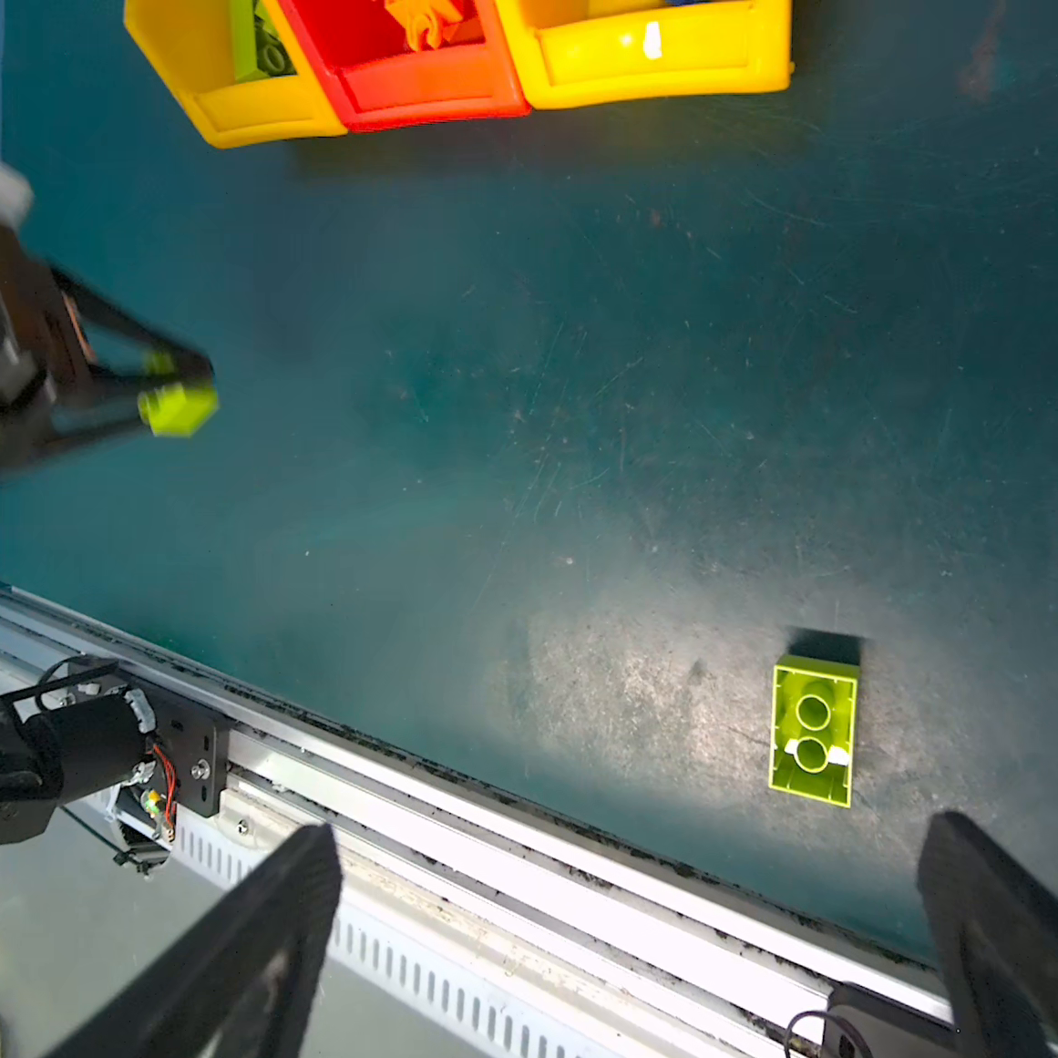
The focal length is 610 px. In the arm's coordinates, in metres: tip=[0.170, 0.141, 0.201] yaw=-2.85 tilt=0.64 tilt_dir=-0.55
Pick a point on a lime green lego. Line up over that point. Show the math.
Lime green lego: at (813, 685)
Spot straight below the gripper: (795, 625)
Gap right in the picture ≈ 0.010 m
Gap up in the picture ≈ -0.019 m
Picture right, in the arm's axes = (cos(yaw), sin(yaw)) = (cos(-2.85), sin(-2.85)) = (-0.958, -0.287)
Picture up, in the arm's axes = (-sin(yaw), cos(yaw)) = (0.287, -0.958)
Move = gap right × picture right + gap up × picture up = 0.010 × (-0.958, -0.287) + (-0.019) × (0.287, -0.958) = (-0.015, 0.015) m
New position = tip + move = (0.170, 0.141) + (-0.015, 0.015) = (0.155, 0.156) m
Distance to move = √((-0.015)² + 0.015²) = 0.021 m
Lined up already (within 0.02 m)? 0.021 ≥ 0.02, so no
